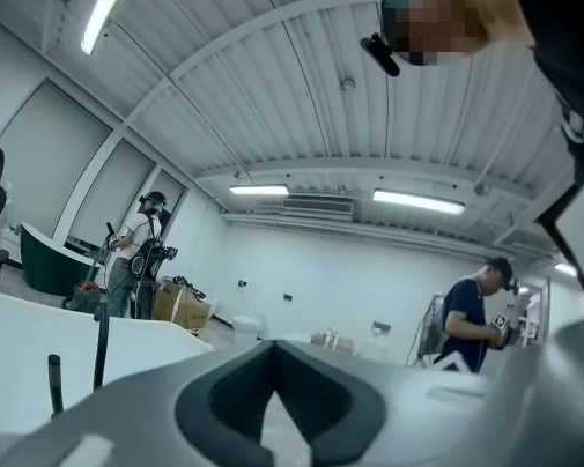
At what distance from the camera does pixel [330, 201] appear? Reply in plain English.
Along the camera's viewing axis, pixel [330, 201] is 9.0ft out.
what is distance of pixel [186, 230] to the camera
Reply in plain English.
The camera depth at pixel [186, 230] is 10.5ft.
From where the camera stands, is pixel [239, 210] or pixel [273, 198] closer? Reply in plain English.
In the comparison between pixel [239, 210] and pixel [273, 198], the closer to the camera is pixel [273, 198].
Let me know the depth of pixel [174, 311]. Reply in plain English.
In camera coordinates, pixel [174, 311] has a depth of 6.4ft.
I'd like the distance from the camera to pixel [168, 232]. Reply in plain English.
Looking through the camera, pixel [168, 232] is about 9.2ft away.
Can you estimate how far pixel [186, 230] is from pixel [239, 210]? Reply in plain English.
Pixel [186, 230] lies at a distance from pixel [239, 210] of about 4.6ft.
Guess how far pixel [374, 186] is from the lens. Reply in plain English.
The photo places pixel [374, 186] at a depth of 7.9ft.
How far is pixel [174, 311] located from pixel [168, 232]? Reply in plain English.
Straight-line distance, pixel [174, 311] to pixel [168, 232]: 5.2ft.
